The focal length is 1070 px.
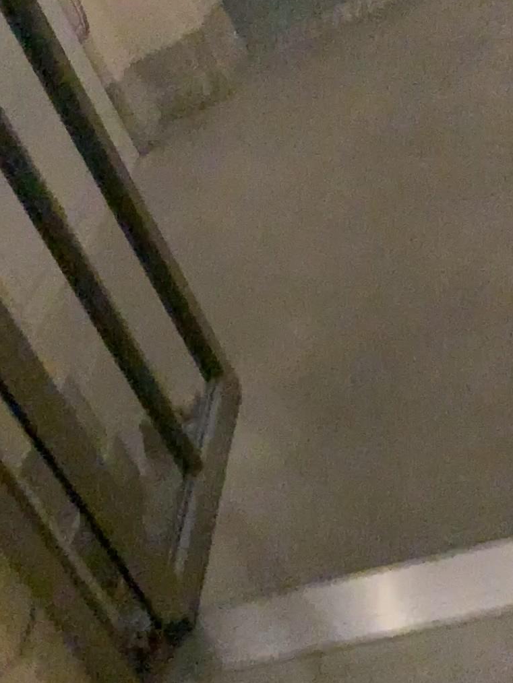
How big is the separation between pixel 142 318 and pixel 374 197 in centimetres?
109

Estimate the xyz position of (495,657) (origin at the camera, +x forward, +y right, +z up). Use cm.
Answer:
(159, 36, -47)

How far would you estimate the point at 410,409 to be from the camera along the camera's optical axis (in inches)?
88.8

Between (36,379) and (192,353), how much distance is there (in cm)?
80

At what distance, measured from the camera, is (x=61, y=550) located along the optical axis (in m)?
1.95

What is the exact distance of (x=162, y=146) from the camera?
4.77 m

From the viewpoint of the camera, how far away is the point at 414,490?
6.60ft

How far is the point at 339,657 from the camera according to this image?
5.68 ft

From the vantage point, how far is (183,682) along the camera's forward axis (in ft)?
6.01

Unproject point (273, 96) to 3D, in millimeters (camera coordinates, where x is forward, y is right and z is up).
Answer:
(4797, 76, 1086)

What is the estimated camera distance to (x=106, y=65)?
195 inches

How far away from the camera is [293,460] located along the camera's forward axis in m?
2.28

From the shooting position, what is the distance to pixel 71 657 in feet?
5.88

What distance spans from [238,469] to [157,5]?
320cm

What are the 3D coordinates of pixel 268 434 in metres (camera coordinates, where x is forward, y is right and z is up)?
(2.41, 0.03, -0.21)
